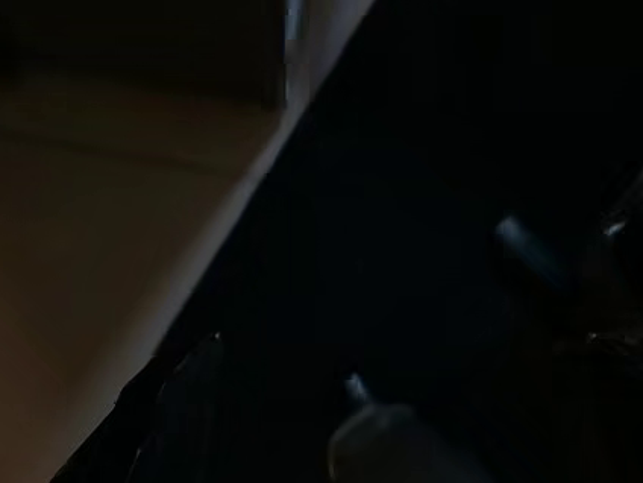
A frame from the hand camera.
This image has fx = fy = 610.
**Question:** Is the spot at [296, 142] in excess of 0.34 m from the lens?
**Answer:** Yes.

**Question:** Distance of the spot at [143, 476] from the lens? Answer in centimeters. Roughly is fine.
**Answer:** 7 cm.

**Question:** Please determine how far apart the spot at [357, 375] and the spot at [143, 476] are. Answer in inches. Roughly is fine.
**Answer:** 23 in.

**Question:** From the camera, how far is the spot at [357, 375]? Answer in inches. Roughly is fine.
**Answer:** 25 in.

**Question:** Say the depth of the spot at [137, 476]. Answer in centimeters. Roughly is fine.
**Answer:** 7 cm.

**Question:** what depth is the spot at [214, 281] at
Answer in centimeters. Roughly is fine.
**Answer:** 66 cm.

